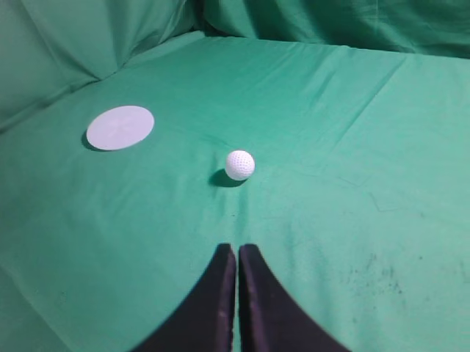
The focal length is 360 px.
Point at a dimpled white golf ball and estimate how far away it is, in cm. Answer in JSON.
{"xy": [240, 163], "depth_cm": 46.2}
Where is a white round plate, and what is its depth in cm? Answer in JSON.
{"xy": [123, 126], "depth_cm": 65.1}
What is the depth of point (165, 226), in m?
0.447
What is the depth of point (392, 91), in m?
0.568
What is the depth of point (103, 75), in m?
0.835
